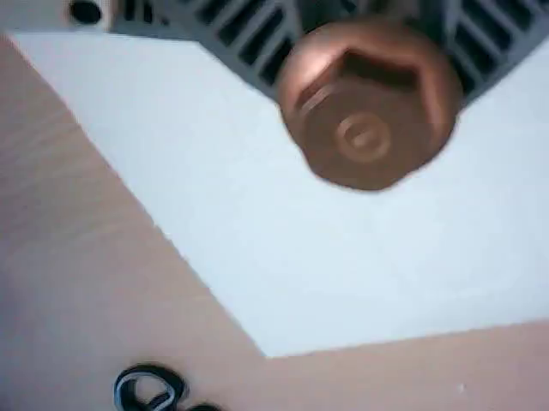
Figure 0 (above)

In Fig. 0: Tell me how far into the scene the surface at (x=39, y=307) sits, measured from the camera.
19.8 cm
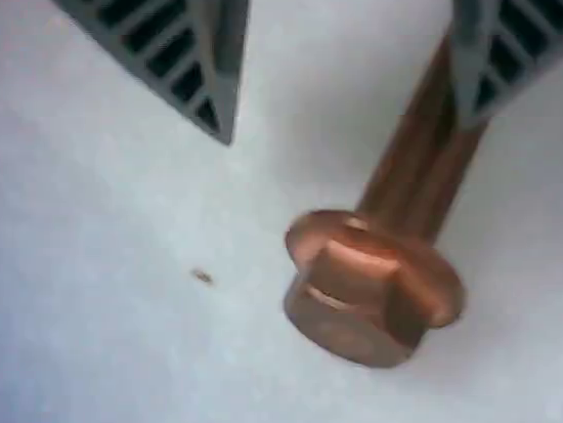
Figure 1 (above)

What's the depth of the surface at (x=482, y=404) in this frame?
17.1 cm
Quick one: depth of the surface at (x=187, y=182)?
15.3 cm
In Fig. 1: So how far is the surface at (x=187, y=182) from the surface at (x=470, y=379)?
12.4 cm
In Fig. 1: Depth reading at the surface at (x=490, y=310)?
15.7 cm
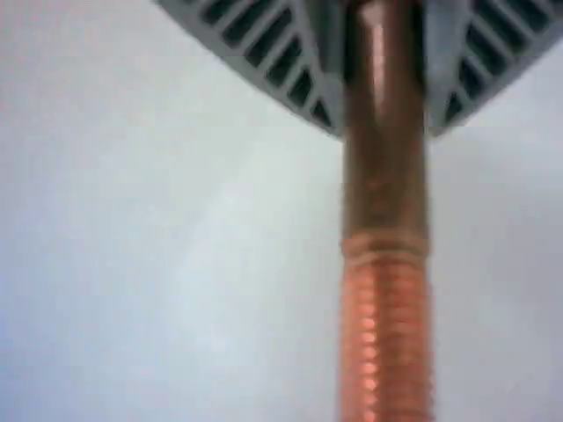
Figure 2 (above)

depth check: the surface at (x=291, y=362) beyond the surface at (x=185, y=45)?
yes
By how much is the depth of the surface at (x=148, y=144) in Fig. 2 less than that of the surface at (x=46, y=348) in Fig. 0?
5.8 cm
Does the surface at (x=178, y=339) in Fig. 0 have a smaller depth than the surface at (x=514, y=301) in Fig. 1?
no
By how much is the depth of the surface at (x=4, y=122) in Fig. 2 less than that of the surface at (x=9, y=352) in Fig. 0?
6.0 cm
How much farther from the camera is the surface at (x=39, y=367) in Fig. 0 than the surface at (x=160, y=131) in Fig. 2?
6.1 cm
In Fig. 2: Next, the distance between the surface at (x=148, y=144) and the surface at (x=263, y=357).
12.3 cm
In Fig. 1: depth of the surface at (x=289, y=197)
15.1 cm
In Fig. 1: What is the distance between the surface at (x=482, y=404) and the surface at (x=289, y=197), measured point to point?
10.8 cm
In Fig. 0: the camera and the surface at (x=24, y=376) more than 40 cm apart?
no
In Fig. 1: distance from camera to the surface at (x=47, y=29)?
14.2 cm
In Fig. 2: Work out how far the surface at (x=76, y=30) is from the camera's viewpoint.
12.2 cm
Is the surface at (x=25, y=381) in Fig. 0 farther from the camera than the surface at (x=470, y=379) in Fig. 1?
yes
